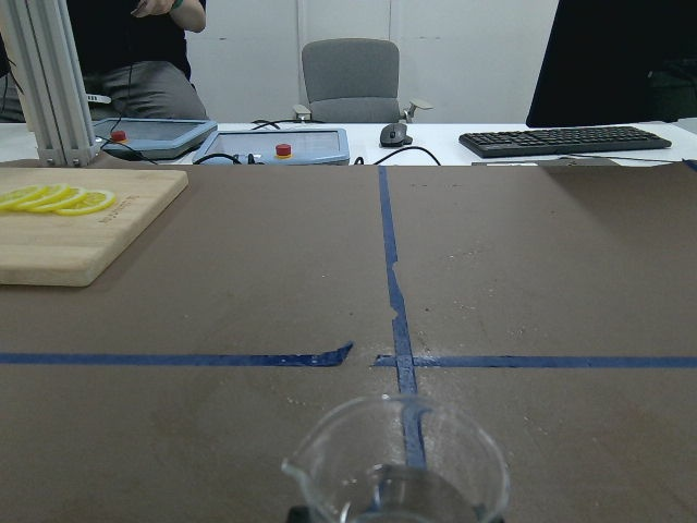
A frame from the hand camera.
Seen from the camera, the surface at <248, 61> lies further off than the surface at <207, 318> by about 2.039 m.
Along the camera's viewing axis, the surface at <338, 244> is 0.461 m out.
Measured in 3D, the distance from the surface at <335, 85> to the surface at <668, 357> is 2.115 m.
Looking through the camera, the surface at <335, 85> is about 2.243 m away.
